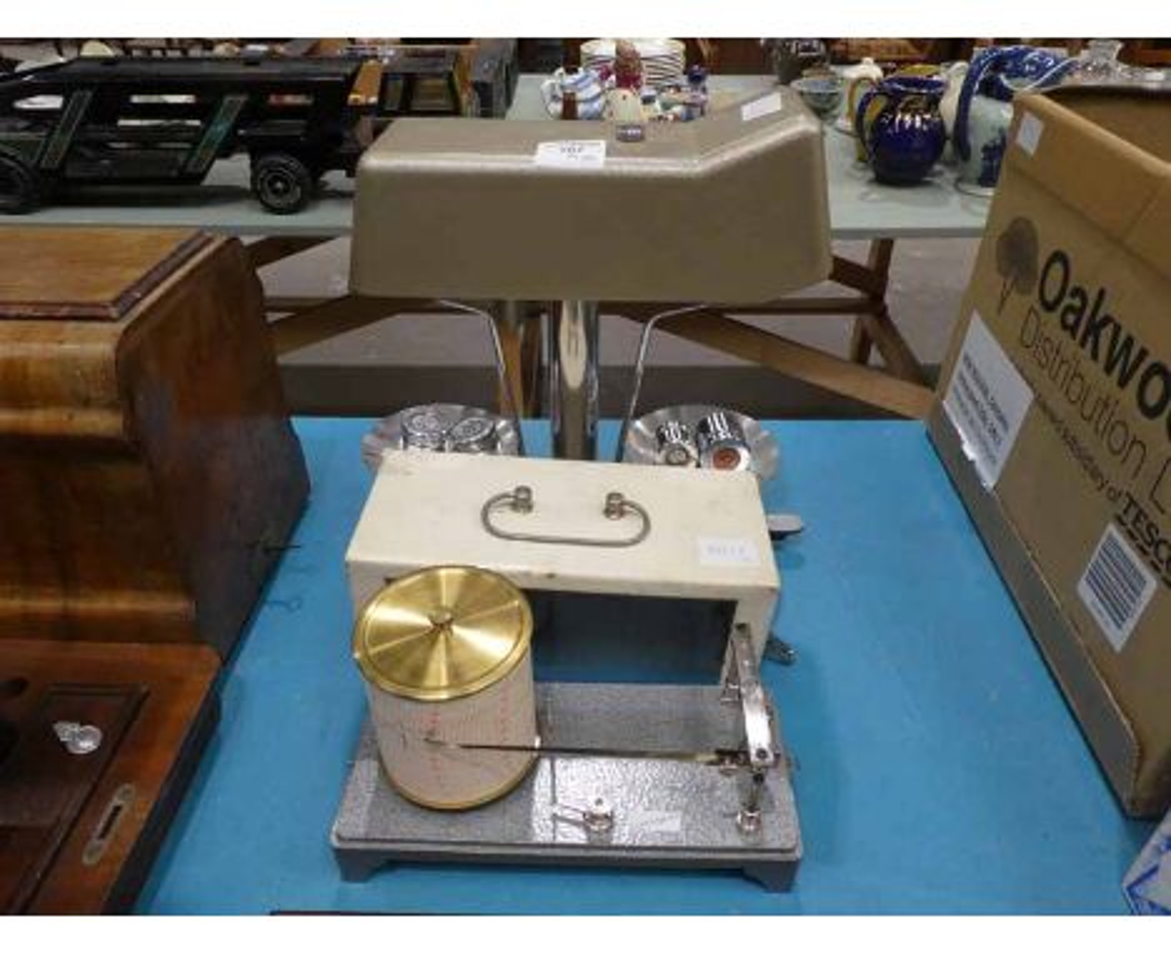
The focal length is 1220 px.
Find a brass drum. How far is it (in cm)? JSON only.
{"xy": [449, 684], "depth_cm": 59.0}
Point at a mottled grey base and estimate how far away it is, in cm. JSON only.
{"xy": [631, 789], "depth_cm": 66.5}
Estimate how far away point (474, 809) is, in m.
0.652
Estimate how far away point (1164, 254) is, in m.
0.661
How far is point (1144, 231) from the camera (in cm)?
67.9
